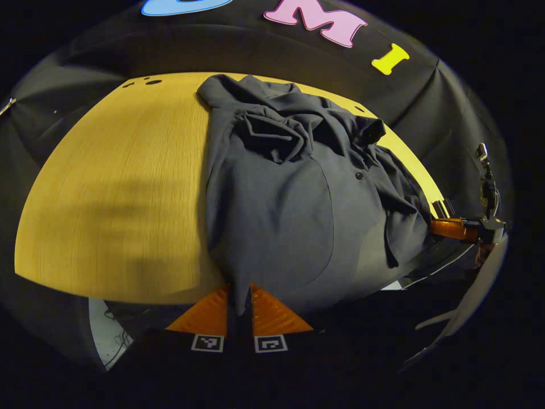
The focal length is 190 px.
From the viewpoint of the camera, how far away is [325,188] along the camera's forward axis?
9.31 inches

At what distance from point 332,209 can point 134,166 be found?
0.269m

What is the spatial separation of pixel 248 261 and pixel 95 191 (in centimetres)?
21.3

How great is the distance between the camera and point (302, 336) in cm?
6.9

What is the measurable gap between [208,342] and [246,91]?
39.1 centimetres

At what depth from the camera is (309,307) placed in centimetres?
15.6

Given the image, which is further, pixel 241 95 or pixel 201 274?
pixel 241 95

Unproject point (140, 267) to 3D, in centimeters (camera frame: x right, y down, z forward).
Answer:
(-12.1, 6.8, 12.8)

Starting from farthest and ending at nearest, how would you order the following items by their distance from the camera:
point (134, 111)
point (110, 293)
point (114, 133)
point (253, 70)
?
1. point (253, 70)
2. point (134, 111)
3. point (114, 133)
4. point (110, 293)

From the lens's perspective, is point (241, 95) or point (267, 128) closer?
point (267, 128)

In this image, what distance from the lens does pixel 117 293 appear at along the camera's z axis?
0.103 metres

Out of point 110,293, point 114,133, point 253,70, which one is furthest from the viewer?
point 253,70

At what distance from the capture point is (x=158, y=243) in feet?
0.482

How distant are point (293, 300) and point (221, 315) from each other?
89mm

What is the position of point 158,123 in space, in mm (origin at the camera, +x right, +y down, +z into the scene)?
(-195, -169, 248)

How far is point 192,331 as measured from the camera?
0.066 metres

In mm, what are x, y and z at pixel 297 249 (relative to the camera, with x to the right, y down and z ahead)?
(27, 52, 184)

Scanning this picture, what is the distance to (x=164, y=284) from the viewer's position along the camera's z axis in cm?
12.8

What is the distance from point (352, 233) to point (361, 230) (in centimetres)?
1.8

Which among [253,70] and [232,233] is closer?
[232,233]

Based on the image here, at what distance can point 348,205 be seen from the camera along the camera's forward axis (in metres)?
0.237

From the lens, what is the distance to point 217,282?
0.145m

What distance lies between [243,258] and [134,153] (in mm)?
227
